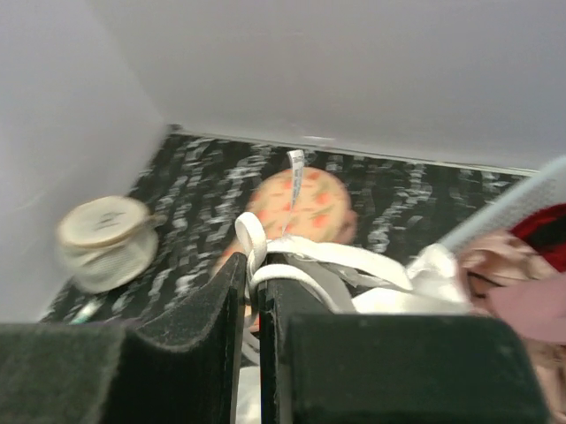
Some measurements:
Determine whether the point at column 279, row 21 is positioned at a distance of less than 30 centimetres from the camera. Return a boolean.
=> false
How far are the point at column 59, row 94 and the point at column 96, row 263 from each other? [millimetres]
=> 332 millimetres
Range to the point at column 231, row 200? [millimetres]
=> 772 millimetres
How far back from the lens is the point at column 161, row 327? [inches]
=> 3.0 inches
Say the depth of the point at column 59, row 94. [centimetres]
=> 71.4 centimetres
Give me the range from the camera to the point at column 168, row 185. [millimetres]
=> 842 millimetres
